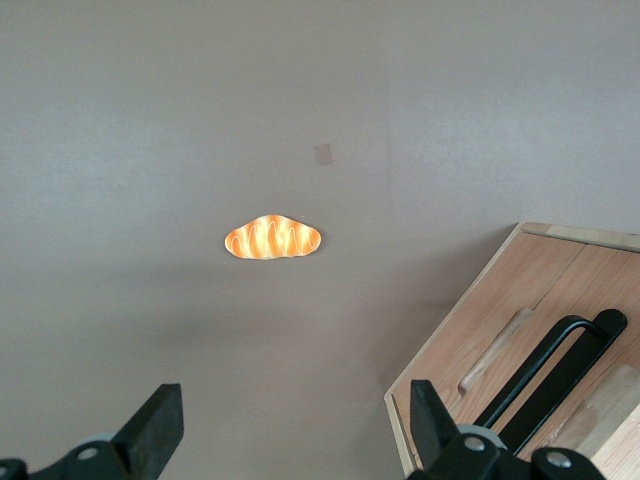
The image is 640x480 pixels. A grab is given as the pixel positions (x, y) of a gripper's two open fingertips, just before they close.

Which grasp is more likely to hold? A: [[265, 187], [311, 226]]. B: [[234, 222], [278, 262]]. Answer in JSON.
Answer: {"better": "B", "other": "finger_hits_object"}

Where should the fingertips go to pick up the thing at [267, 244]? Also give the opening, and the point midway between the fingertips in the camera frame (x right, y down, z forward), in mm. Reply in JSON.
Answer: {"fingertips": [[273, 206], [274, 262]], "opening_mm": 82, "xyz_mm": [-71, -16, 565]}

